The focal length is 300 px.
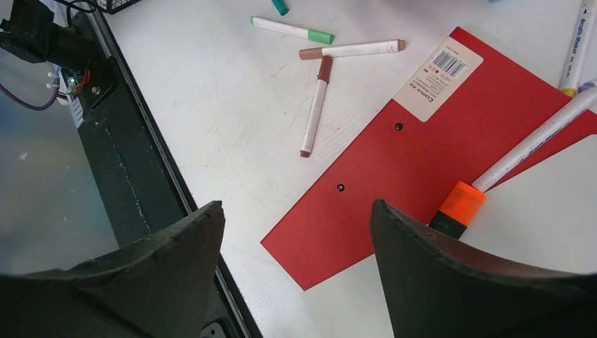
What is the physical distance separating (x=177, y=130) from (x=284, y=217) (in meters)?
0.22

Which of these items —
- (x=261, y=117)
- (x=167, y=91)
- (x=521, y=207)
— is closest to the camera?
(x=521, y=207)

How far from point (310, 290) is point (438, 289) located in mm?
270

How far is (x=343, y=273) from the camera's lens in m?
0.32

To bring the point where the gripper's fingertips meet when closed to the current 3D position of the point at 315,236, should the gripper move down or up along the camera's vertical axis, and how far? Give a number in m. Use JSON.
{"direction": "down", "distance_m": 0.053}

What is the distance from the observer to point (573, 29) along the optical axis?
277 mm

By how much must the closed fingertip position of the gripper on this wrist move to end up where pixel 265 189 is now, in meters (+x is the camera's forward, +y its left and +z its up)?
(0.226, 0.041, -0.004)

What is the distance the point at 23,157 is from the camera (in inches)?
22.97

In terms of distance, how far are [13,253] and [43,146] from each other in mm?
204

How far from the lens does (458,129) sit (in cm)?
28.7

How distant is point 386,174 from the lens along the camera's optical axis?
30.7cm

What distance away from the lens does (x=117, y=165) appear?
0.48 meters

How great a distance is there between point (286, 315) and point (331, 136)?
0.694 ft

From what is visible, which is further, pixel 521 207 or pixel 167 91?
pixel 167 91

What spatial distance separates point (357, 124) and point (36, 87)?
648 millimetres

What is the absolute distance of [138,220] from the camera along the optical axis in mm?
449

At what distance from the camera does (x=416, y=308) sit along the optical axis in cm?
9.2

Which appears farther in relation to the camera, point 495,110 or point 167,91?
point 167,91

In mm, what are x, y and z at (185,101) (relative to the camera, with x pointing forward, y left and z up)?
(442, 166, 103)

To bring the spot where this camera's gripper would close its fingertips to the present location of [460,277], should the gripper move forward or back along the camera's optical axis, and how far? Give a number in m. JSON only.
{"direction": "back", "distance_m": 0.083}

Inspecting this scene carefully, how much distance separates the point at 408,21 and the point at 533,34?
11.8 centimetres

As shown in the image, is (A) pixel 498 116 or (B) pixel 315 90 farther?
(B) pixel 315 90

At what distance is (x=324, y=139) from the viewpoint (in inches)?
13.93

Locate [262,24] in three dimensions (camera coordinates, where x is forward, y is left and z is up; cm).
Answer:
(39.9, 4.8, 19.3)

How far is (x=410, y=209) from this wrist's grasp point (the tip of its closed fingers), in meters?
0.18

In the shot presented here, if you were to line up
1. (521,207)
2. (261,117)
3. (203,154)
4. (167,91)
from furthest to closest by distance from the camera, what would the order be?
(167,91), (203,154), (261,117), (521,207)

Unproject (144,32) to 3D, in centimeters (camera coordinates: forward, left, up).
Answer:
(49.4, 25.3, 22.9)
